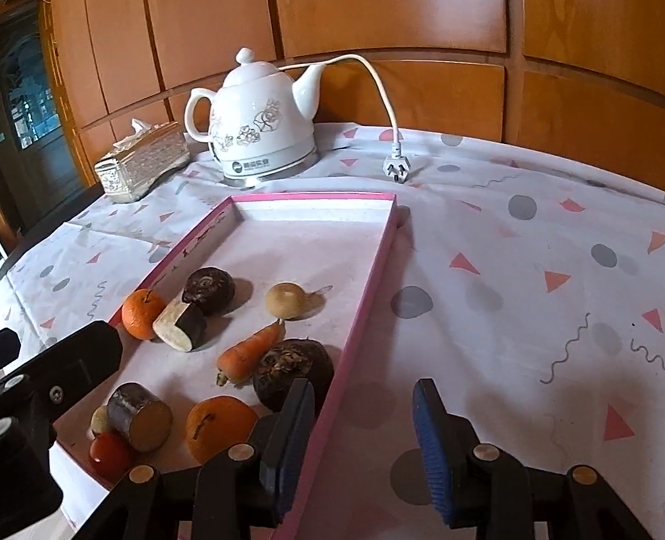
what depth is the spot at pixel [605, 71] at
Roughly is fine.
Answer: 27 centimetres
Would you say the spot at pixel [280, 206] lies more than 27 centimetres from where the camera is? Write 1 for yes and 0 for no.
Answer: 1
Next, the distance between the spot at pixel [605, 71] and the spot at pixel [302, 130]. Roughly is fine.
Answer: 43 centimetres
